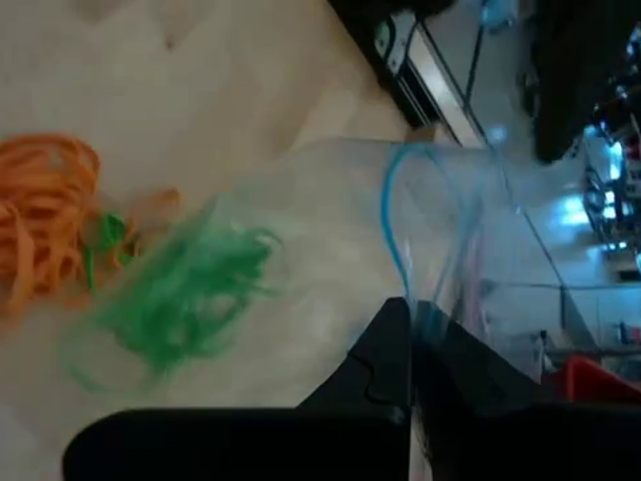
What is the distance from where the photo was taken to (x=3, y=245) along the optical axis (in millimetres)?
237

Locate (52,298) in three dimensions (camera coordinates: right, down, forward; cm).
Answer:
(-15.3, 3.3, 26.3)

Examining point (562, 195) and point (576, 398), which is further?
point (562, 195)

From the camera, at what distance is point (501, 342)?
254.7cm

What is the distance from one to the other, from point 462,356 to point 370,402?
0.068 feet

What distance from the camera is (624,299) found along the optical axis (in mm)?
4117

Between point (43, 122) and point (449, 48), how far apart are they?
3037mm

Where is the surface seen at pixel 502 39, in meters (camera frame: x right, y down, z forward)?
(1.658, -1.830, 3.760)

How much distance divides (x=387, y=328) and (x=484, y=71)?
3687 millimetres

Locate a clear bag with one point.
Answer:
(331, 241)

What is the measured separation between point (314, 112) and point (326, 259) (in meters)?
0.167

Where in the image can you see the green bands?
[186, 294]

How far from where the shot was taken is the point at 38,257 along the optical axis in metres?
0.245

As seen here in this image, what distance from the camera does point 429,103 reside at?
64.7 centimetres

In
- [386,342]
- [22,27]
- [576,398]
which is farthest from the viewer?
[576,398]

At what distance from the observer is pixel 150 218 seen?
31.5 centimetres

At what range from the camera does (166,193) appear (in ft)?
1.074

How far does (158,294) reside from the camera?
0.998ft

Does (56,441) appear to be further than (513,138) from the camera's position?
No
